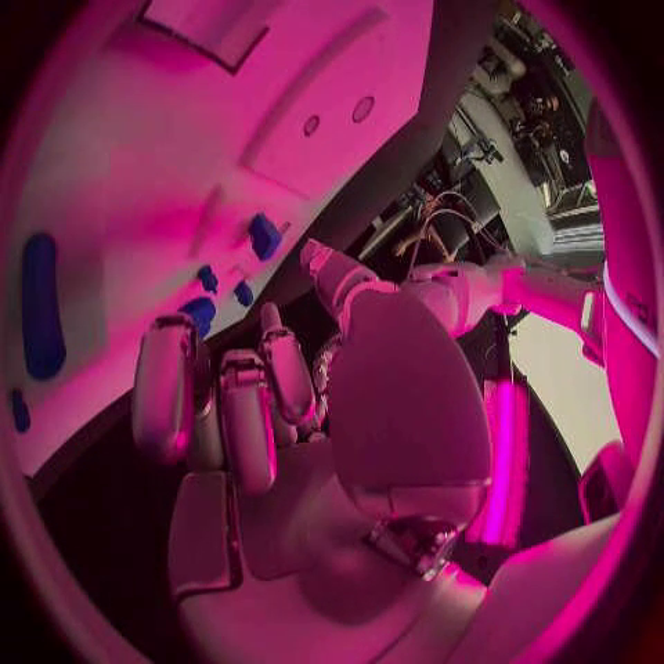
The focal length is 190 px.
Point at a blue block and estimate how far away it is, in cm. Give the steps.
Location: (266, 238)
Endpoints: (252, 246), (275, 226)
Size in the image = √((275 − 252)² + (246 − 226)²) = 30 px
Physical size ≈ 2.3 cm
Depth = focal length × physical size ÷ size in the image = 190 × 2.3 ÷ 30 = 14.6 cm
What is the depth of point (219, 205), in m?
0.099
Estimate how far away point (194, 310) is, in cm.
15.3
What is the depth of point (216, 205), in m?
0.097
